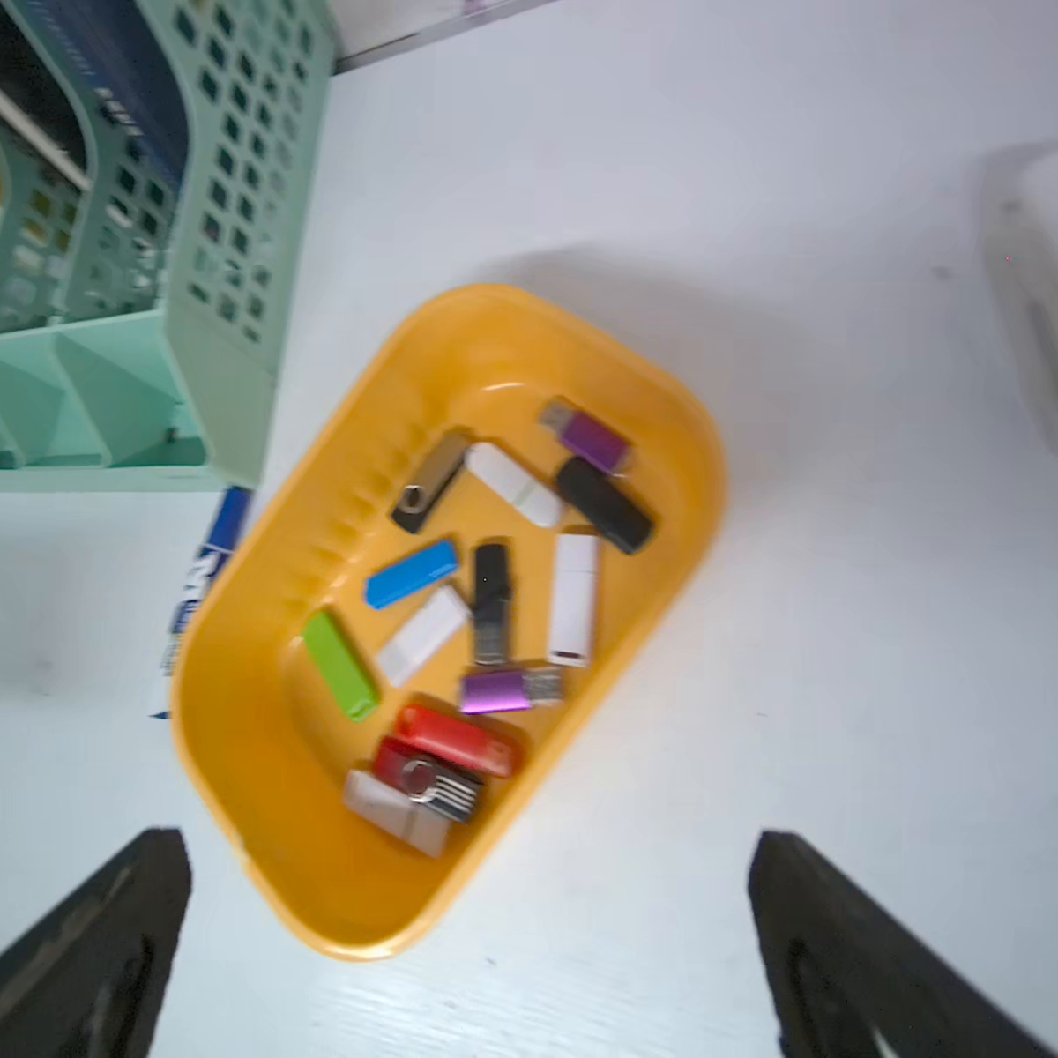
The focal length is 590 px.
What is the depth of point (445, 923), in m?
0.271
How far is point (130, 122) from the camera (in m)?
0.318
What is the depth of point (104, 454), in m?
0.360
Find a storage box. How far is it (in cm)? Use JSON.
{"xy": [247, 716], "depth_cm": 30.1}
